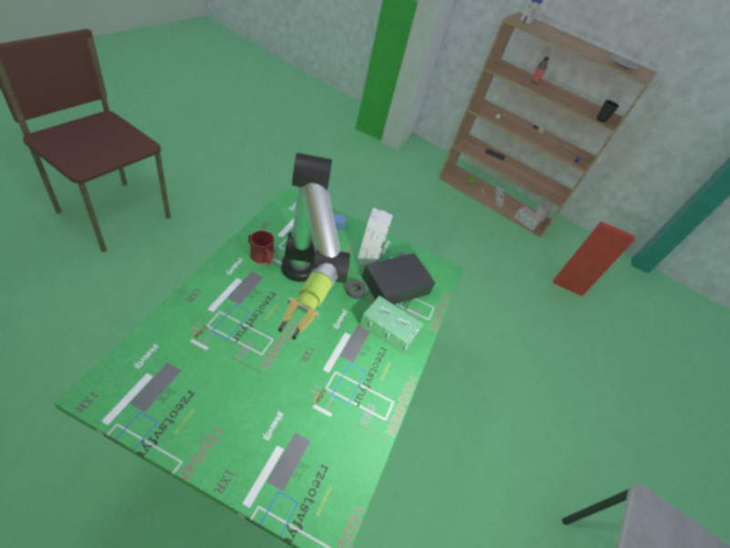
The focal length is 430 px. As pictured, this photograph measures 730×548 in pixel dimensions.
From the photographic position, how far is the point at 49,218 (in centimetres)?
226.0

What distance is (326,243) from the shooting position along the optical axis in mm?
1172

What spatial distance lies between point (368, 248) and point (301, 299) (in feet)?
1.503

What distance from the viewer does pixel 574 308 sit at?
2.641 metres

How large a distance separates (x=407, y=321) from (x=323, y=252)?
35.7cm

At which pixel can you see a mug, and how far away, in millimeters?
[262,252], 1410 millimeters

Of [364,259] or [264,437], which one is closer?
[264,437]

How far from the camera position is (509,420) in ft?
6.697

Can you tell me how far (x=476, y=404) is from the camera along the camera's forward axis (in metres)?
2.063

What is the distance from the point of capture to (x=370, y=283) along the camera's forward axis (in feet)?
4.761

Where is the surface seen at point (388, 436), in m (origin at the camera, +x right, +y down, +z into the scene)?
(0.062, 0.431, 1.150)

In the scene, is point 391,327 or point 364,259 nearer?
point 391,327

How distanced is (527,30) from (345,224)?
170.1cm

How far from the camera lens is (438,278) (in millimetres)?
1580

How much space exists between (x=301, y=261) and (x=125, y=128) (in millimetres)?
1420

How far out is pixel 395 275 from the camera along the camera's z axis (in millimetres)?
1452

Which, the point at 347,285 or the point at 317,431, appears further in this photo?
the point at 347,285

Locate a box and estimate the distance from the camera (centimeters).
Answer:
[391, 324], 131.6 centimeters

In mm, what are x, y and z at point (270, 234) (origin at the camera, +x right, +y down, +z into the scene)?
(-315, -132, 1441)
